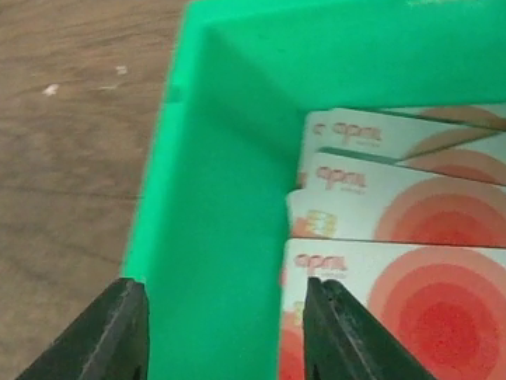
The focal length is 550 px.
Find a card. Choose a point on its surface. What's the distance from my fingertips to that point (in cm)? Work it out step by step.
Where the fingertips would meet: pixel (226, 313), depth ≈ 9.5 cm
Card: pixel (355, 199), depth ≈ 20.3 cm
Forward = object depth - fingertip depth = 20.3 - 9.5 = 10.8 cm
Right of the fingertips ≈ 5.0 cm
Down from the fingertips ≈ -0.3 cm
Total distance = √(forward² + right² + down²) = √(10.8² + 5.0² + (-0.3)²) = 11.9 cm
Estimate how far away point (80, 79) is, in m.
0.343
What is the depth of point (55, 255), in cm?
29.4
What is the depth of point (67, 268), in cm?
28.5
